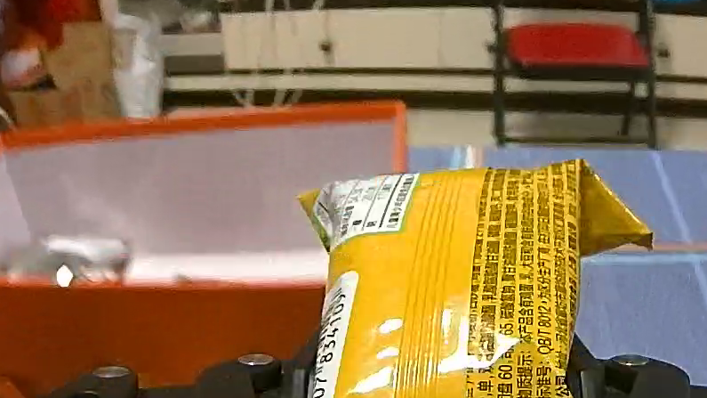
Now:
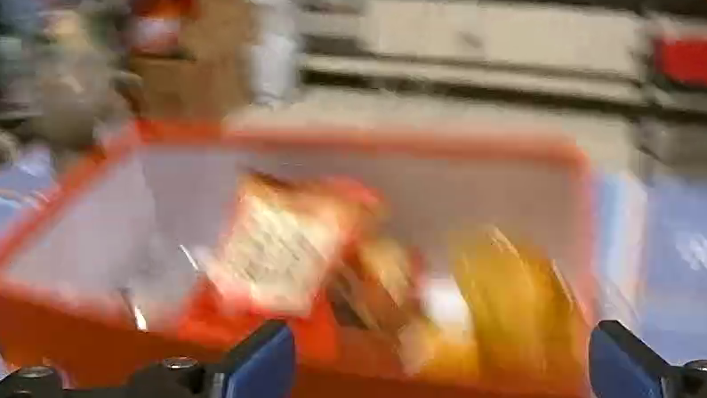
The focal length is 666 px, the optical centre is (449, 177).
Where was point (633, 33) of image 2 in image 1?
[480, 24]
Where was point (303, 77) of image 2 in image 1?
[165, 98]
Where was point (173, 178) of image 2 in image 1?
[38, 176]
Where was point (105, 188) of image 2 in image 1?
out of view
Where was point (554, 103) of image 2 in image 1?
[411, 101]
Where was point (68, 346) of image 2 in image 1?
out of view
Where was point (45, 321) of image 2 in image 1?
out of view
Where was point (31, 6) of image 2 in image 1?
out of view
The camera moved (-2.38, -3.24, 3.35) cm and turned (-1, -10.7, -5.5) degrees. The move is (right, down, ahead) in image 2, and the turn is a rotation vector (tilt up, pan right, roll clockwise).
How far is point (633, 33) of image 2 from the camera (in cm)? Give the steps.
In image 1: (480, 24)
Lens distortion: too large to triangulate
Depth ≈ 145.3 cm
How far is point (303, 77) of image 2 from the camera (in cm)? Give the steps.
In image 1: (165, 98)
Lens distortion: too large to triangulate
Depth ≈ 184.9 cm
